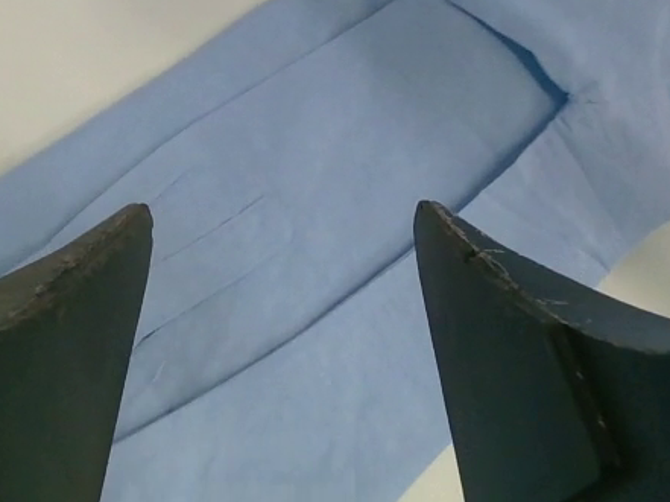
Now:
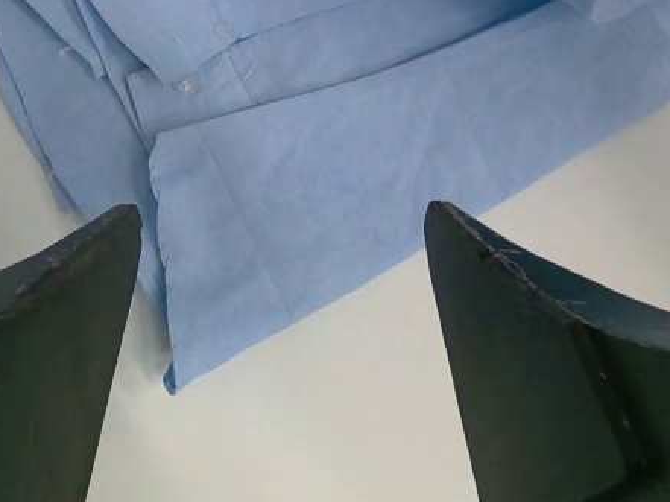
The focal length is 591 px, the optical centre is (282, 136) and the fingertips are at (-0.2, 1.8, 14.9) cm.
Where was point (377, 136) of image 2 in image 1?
[303, 409]
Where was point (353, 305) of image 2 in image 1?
out of view
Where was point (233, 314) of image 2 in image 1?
out of view
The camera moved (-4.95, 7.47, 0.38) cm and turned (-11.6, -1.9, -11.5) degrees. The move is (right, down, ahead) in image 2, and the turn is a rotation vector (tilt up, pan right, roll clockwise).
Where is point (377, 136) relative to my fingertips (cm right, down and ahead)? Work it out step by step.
Same point in image 1: (303, 409)
Lens distortion: small
With the camera's turn undone = (303, 409) rotated by (11.6, 1.9, 11.5) degrees = (281, 276)
Disparity in y = 276 - 136 = 140 px
Pixels from centre = 276 - 136 = 140 px
Depth = (focal length × move down - pixels from centre × move ahead) / disparity = (591 × 7.47 - 140 × 0.38) / 140 = (4414.77 - 53.2) / 140 = 4361.57 / 140 = 31.2 cm
Right of the camera = (x - centre x) × depth / focal length = (377 - 282) × 31.2 / 591 = 5.0 cm
Down from the camera = (y - centre y) × depth / focal length = (136 - 136) × 31.2 / 591 = 0.0 cm
From the fingertips = (right, down, depth) - fingertips = (5.0, 0.0, 31.2) - (-0.2, 1.8, 14.9) = (5.2, -1.8, 16.3) cm
Would closing now pinch that exact spot? no
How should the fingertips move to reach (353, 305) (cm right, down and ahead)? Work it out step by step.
Same point in image 1: out of view, so can't triangulate
Estimated depth ≈ 30.4 cm
Right of the camera = (x - centre x) × depth / focal length = (353 - 282) × 30.4 / 591 = 3.7 cm
Down from the camera = (y - centre y) × depth / focal length = (305 - 136) × 30.4 / 591 = 8.7 cm
From the fingertips = (right, down, depth) - fingertips = (3.7, 8.7, 30.4) - (-0.2, 1.8, 14.9) = (3.9, 6.9, 15.5) cm
Would closing now pinch that exact spot? no
